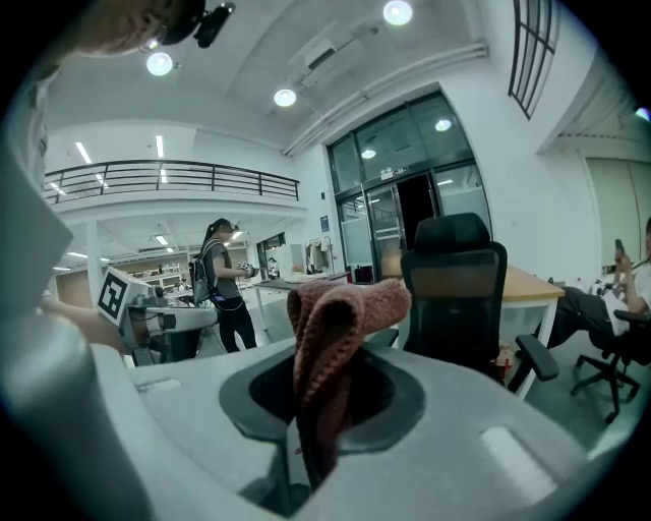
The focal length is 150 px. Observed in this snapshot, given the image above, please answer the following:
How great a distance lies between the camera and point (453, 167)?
2262 mm

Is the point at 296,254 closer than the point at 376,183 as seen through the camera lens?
No

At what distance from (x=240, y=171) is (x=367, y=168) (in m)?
3.315

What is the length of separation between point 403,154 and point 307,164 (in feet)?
9.275

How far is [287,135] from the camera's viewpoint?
426.3 cm

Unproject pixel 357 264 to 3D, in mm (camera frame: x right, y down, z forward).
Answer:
(812, 20, 4087)

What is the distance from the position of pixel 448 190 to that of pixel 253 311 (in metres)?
4.804

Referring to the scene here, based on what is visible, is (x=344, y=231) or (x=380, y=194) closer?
(x=380, y=194)

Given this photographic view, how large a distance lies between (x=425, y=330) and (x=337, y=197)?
410.4cm

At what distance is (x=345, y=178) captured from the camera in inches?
157.93

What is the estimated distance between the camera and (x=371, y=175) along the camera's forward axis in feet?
11.472

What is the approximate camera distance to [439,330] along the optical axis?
0.598 meters

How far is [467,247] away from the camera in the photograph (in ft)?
1.843

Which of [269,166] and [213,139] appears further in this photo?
[269,166]

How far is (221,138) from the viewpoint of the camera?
9.867 feet

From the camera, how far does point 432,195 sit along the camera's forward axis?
263.1 centimetres

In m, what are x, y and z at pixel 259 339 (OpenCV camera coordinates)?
(-0.936, 1.057, 1.923)

